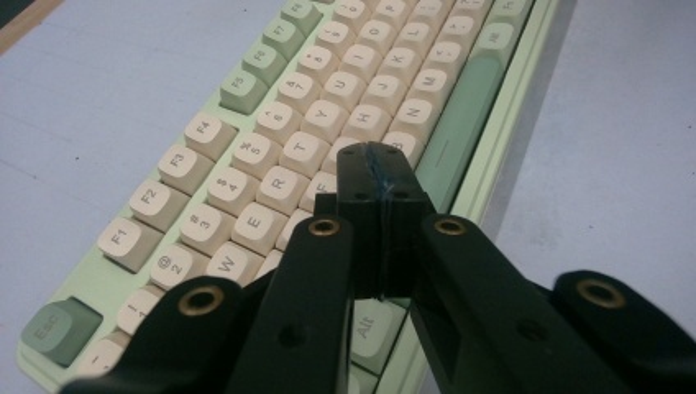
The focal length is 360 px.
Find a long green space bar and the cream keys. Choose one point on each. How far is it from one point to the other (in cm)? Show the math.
Long green space bar: pixel (465, 115), depth ~ 14.8 cm
Cream keys: pixel (304, 148), depth ~ 15.2 cm
Difference across the image ~ 6.9 cm
Depth difference = 15.2 - 14.8 = 0.4 cm
Total distance = sqrt(difference across the image**2 + depth difference**2) = sqrt(6.9**2 + 0.4**2) = 6.9 cm
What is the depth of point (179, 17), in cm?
28.2
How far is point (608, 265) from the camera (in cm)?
13.6
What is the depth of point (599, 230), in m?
0.143
